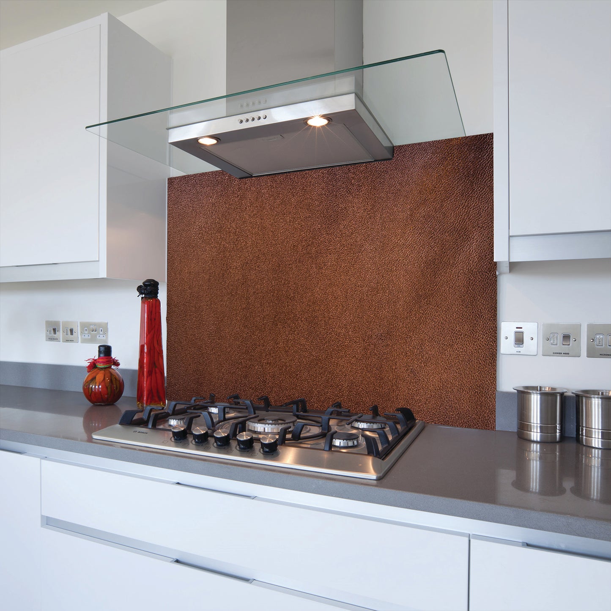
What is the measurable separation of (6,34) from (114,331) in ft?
4.82

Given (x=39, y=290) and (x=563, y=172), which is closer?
(x=563, y=172)

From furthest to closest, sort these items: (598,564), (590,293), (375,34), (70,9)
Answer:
(70,9) > (375,34) > (590,293) > (598,564)

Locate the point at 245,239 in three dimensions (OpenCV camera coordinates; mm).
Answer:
(-222, -242, 1819)

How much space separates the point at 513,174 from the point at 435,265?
0.45 metres

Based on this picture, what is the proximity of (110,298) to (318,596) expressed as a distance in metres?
1.54

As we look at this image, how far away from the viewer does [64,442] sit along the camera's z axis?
132 centimetres

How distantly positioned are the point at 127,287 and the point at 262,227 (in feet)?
2.28

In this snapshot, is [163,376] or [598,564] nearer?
[598,564]

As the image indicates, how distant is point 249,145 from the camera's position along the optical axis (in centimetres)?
142

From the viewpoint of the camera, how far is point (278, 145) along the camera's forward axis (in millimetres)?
1416

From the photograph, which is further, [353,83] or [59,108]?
[59,108]

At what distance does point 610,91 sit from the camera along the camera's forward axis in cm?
104

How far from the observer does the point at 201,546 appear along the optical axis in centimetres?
110

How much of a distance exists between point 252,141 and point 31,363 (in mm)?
1648

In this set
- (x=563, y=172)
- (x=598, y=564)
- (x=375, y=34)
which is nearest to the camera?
(x=598, y=564)

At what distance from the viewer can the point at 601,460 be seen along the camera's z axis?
1.13 metres

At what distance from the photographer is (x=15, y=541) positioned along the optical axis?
140cm

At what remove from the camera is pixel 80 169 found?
172cm

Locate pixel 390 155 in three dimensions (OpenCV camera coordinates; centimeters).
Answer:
(27, -47, 155)

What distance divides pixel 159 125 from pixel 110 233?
1.69ft

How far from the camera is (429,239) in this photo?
1537 mm

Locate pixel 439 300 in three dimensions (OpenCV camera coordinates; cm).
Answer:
(41, -2, 152)
